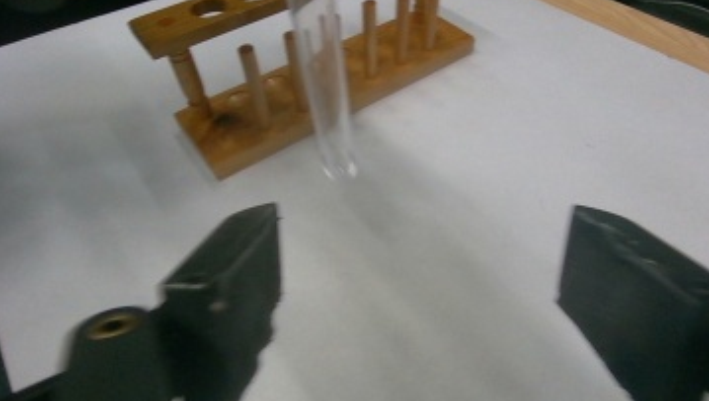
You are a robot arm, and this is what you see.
In the depth comparison of point (585, 257) and point (599, 103), the closer one is point (585, 257).
The depth at point (83, 315) is 0.23 m.
The range from the camera to point (601, 230) is 0.08 m.
Comparing point (239, 87) and point (348, 400), the smaller distance from the camera belongs to point (348, 400).
The depth at point (358, 382) is 0.20 m.
The segment joining point (585, 257) and point (599, 103) has a length of 0.29 m.
